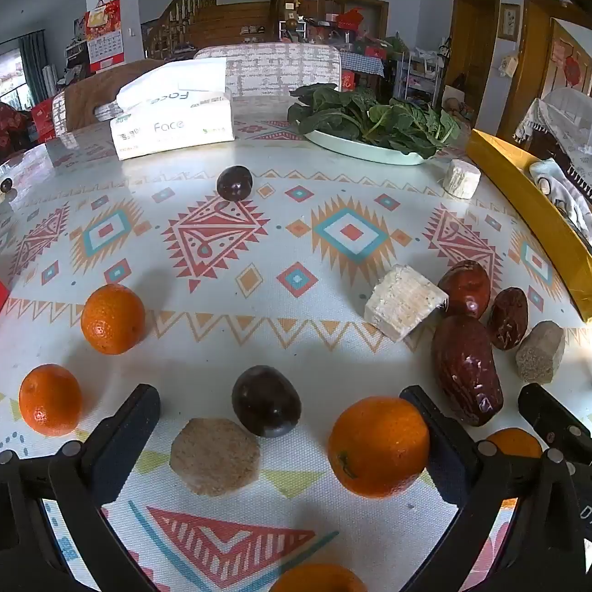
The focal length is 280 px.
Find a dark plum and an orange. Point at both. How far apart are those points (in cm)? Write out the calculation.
Dark plum: pixel (266, 400), depth ~ 8.9 cm
Orange: pixel (378, 446), depth ~ 7.1 cm
Difference across the image ~ 3.4 cm
Depth difference = 8.9 - 7.1 = 1.8 cm
Distance = sqrt(difference across the image**2 + depth difference**2) = sqrt(3.4**2 + 1.8**2) = 3.8 cm
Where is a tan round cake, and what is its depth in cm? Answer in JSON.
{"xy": [215, 456], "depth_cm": 8.2}
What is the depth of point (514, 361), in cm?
11.6
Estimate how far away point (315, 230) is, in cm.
17.4
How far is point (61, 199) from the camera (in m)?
0.220
